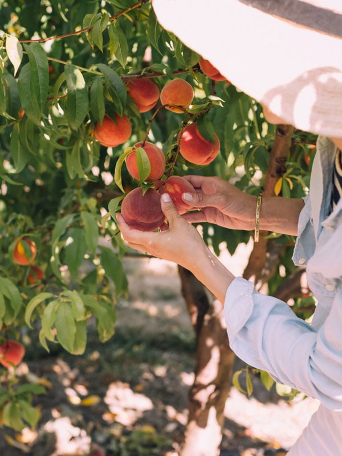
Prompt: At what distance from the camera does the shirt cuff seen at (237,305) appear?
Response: 111.6 cm.

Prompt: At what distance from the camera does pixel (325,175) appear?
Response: 113.6 cm.

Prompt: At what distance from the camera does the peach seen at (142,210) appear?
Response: 123.6 cm.

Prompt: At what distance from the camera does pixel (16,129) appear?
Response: 143.4 cm.

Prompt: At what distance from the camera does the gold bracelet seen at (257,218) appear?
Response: 135.3 cm.

